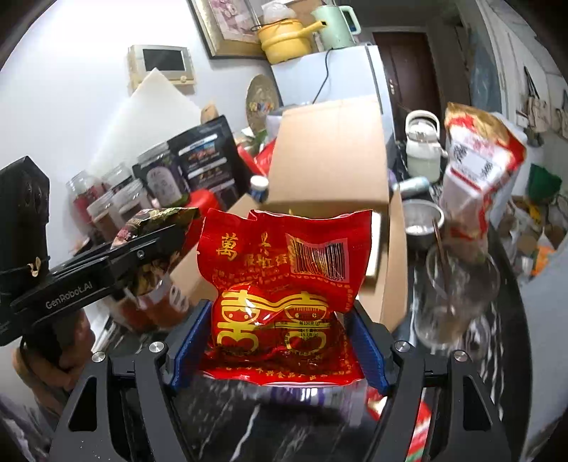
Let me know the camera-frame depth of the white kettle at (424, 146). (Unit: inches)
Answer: 16.1 in
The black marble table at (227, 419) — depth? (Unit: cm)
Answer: 19.8 cm
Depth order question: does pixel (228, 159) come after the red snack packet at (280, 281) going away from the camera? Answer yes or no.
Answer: yes
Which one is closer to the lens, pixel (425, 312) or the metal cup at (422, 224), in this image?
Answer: pixel (425, 312)
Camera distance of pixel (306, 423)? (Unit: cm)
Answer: 17.8 cm
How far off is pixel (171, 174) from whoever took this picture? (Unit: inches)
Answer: 12.1 in
